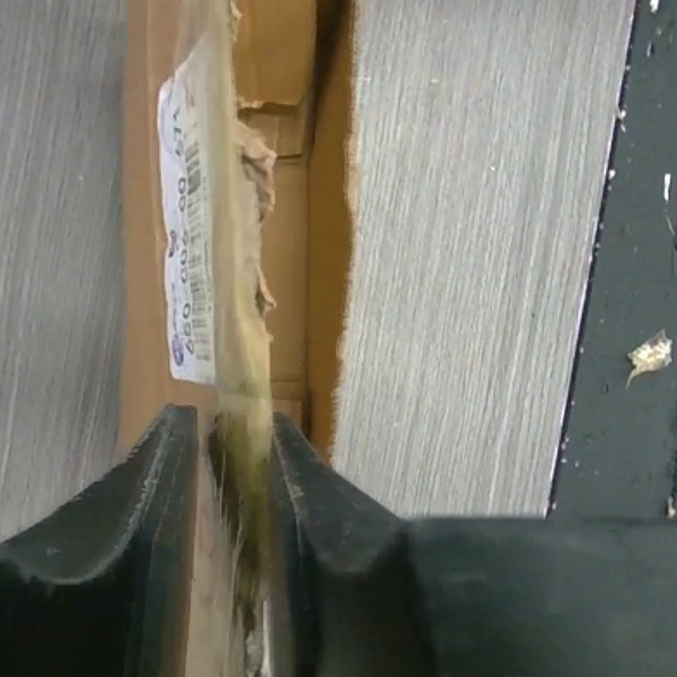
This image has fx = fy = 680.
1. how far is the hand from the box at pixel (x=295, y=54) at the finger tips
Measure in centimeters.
roughly 17.7 cm
